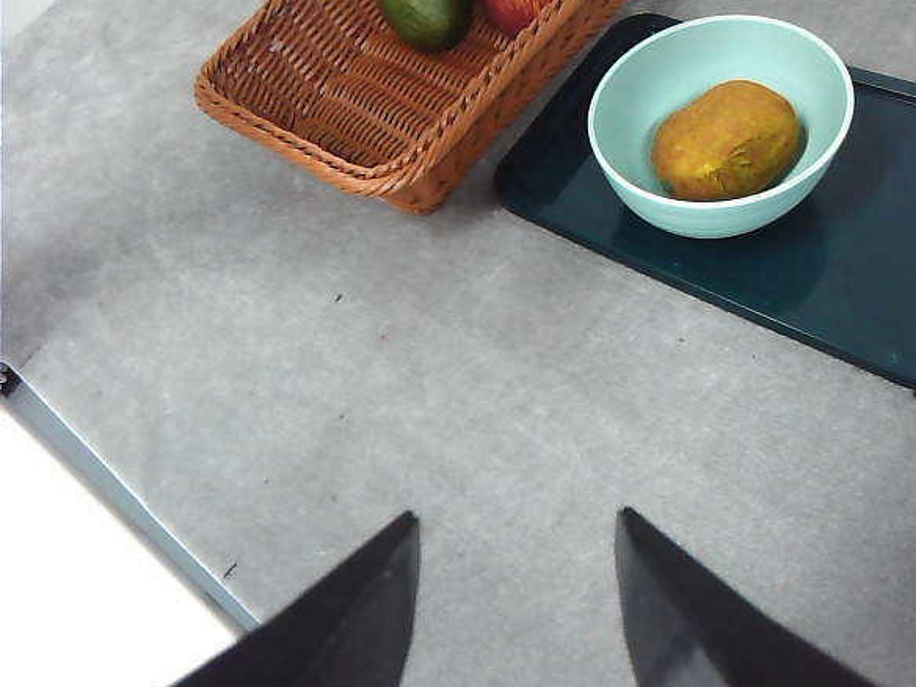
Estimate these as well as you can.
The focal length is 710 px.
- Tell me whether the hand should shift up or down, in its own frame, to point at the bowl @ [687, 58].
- Up.
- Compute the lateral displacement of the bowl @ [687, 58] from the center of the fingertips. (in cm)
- Right 9.1 cm.
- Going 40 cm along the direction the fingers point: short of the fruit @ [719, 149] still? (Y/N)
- N.
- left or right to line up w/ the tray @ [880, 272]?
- Right.
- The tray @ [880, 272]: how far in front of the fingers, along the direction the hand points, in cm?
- About 22.4 cm.
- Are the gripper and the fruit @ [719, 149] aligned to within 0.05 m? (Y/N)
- N.
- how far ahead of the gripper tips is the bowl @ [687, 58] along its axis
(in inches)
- About 11.9 in.
